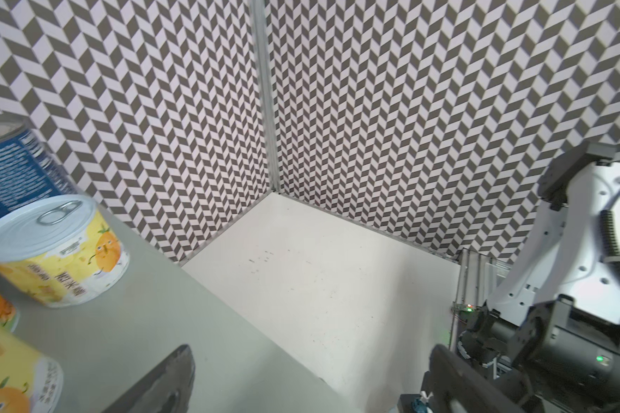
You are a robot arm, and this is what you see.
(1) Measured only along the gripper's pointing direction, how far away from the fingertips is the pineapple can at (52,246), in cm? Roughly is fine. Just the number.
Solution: 9
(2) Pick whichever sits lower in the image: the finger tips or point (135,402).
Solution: point (135,402)
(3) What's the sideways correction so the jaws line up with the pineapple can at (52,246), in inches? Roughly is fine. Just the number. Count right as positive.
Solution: -8
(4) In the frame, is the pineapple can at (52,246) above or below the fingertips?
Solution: above
